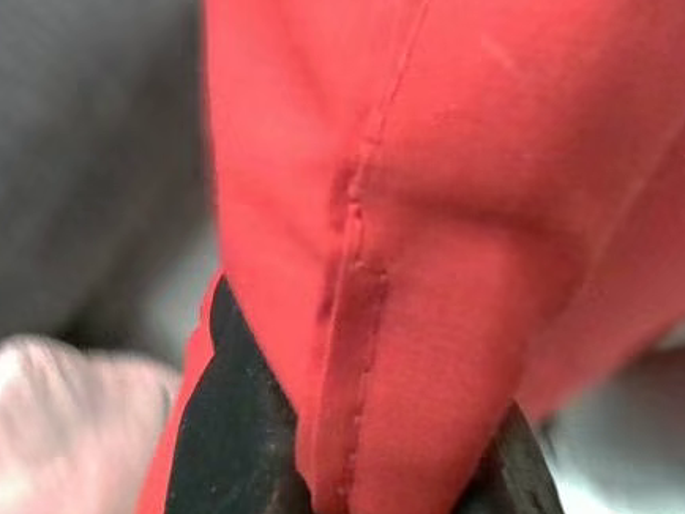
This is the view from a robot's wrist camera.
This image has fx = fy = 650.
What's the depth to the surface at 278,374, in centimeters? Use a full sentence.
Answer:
The distance from the camera to the surface at 278,374 is 6.5 cm.
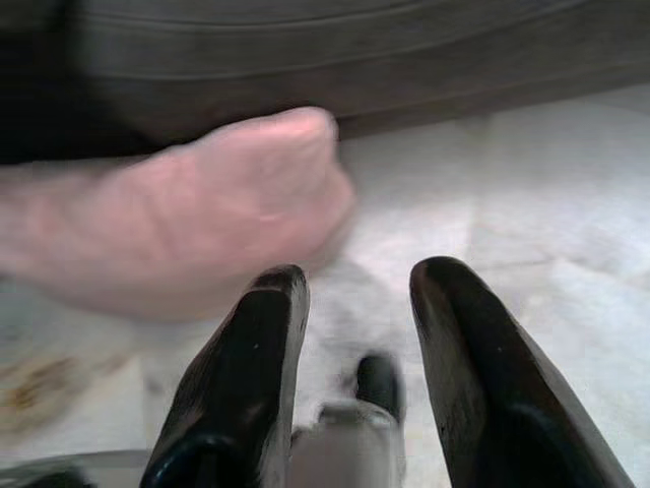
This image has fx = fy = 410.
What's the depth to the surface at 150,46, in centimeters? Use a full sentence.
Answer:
The distance from the camera to the surface at 150,46 is 29.2 cm.
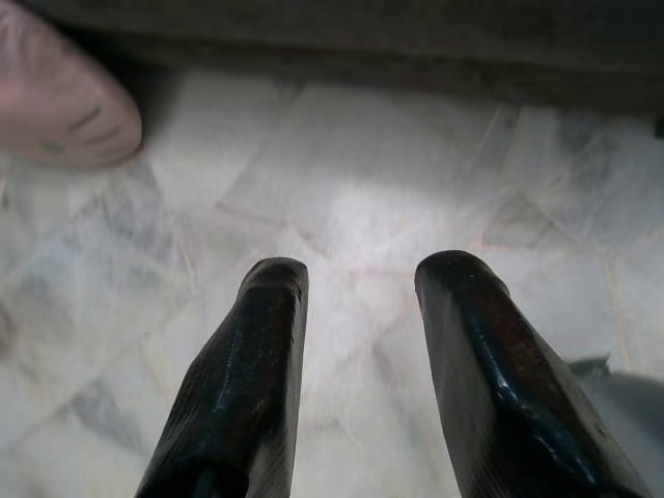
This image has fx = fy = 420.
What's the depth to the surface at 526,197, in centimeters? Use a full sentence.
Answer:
The distance from the camera to the surface at 526,197 is 65.1 cm.
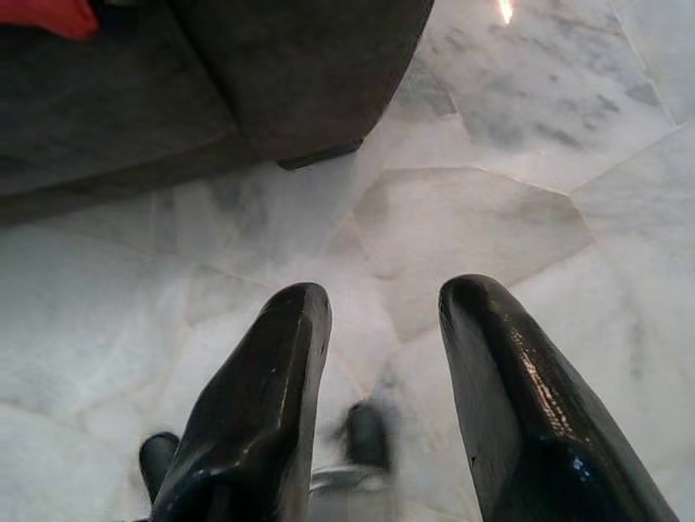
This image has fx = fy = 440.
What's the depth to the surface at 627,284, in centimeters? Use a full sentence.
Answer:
The distance from the camera to the surface at 627,284 is 68.5 cm.
